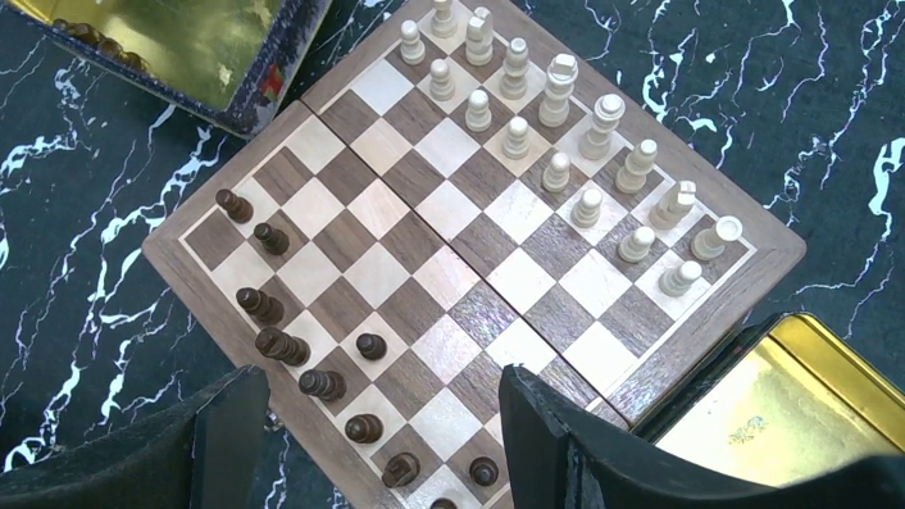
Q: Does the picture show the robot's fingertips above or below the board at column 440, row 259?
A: below
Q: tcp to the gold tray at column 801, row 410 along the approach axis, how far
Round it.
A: 3 inches
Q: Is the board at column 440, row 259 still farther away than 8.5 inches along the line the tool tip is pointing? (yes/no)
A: no
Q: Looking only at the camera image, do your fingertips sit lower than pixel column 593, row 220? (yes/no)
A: yes
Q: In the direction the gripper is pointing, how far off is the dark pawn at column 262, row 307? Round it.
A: 5 inches
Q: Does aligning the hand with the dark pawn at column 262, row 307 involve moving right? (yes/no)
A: no
